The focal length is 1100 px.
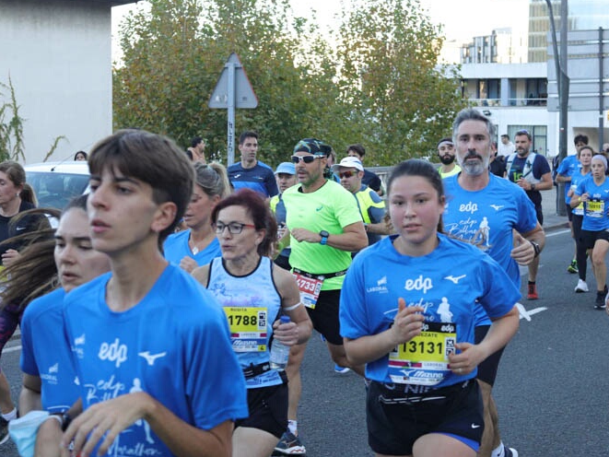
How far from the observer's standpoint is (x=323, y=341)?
11555 millimetres

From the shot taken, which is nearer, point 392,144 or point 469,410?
point 469,410

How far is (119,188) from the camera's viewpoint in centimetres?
261

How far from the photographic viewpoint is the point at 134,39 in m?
34.5

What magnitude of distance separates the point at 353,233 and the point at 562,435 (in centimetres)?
199

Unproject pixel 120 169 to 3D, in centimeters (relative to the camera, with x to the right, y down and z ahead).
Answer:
(-43, -14, 260)

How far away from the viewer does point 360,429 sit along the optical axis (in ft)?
25.0

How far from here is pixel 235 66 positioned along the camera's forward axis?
1407 cm

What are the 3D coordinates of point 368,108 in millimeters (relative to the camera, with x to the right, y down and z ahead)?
(2204, -4166, 38258)

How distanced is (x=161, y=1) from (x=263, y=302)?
32.0 metres

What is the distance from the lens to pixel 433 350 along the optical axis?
161 inches

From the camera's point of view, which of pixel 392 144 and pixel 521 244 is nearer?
pixel 521 244

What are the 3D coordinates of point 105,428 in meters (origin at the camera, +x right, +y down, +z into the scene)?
(-0.41, 0.42, 2.30)

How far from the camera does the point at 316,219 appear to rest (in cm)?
793

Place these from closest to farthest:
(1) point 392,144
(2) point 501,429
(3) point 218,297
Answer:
(3) point 218,297 < (2) point 501,429 < (1) point 392,144

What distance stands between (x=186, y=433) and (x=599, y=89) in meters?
24.7

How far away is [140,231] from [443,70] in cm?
3820

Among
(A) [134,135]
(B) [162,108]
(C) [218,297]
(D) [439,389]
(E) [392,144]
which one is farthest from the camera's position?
(E) [392,144]

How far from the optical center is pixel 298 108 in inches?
1103

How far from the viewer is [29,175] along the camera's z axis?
13900mm

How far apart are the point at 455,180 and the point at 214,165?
1.42 metres

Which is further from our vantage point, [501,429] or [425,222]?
[501,429]

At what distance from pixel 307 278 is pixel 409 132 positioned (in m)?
31.1
